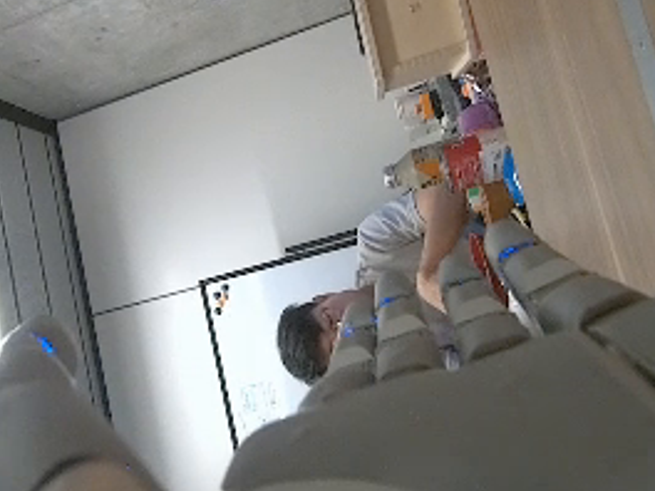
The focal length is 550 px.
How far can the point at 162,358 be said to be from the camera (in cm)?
238.1

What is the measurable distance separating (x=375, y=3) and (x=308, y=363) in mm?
884

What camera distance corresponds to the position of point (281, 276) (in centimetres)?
205.9

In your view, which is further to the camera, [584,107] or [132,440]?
[132,440]

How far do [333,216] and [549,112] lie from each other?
6.499ft

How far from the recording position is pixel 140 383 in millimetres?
2386

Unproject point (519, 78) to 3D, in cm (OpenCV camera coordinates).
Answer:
(14.0, -11.6, 43.5)

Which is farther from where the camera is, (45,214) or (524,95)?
(45,214)

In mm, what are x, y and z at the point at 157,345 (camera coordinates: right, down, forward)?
(-773, 413, 2387)

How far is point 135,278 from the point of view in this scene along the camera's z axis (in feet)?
7.965

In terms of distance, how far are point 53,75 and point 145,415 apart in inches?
54.95

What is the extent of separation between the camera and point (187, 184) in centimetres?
243.7

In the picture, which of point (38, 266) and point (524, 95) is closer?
point (524, 95)

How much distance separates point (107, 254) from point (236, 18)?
1.133m

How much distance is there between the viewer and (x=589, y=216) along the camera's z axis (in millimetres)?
367

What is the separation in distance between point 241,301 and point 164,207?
659mm

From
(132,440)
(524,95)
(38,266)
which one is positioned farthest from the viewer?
(132,440)

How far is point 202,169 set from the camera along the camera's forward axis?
2.434 m

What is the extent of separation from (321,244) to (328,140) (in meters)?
0.526

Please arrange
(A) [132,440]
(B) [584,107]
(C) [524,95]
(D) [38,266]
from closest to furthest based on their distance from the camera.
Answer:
1. (B) [584,107]
2. (C) [524,95]
3. (D) [38,266]
4. (A) [132,440]

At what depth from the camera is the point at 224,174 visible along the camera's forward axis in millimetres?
2424

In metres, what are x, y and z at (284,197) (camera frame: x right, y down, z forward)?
(-0.205, -0.195, 2.390)

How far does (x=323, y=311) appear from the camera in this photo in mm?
1320
